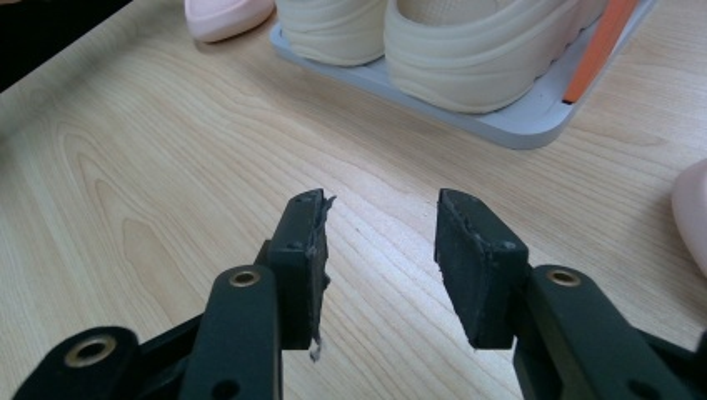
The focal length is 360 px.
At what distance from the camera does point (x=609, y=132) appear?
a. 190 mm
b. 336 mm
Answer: a
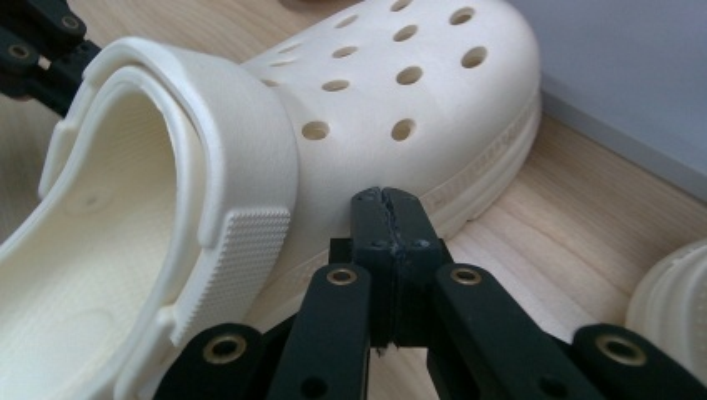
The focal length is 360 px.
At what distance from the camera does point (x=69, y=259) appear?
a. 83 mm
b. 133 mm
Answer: b
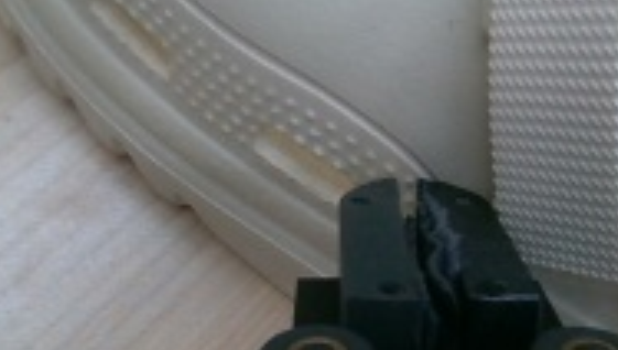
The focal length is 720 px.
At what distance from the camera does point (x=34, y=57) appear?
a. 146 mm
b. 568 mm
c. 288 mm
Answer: a
